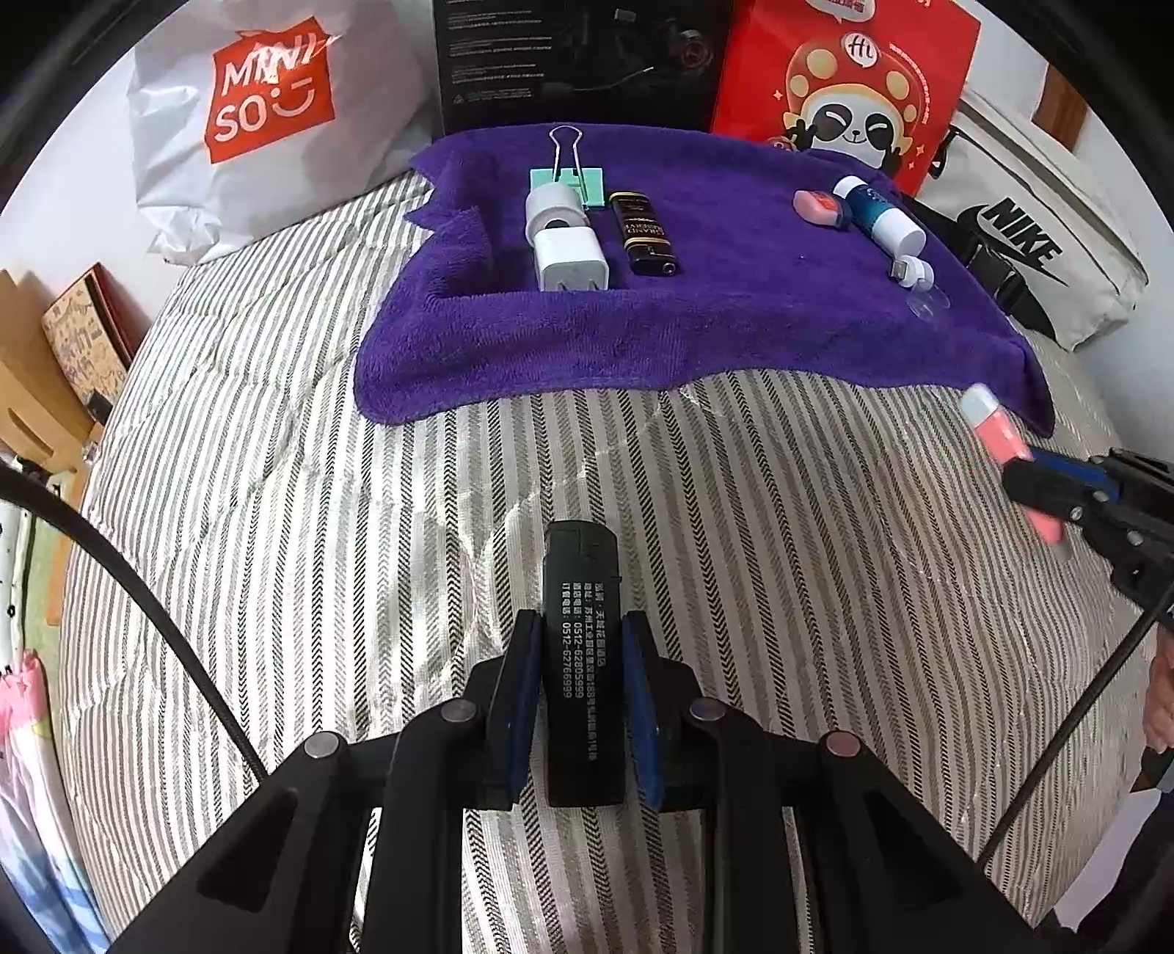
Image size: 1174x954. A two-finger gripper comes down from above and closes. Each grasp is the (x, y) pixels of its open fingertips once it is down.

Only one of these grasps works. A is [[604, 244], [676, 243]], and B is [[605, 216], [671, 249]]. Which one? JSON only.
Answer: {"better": "A", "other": "slips"}

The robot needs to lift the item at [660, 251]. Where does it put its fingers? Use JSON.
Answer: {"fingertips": [[596, 231], [676, 233]]}

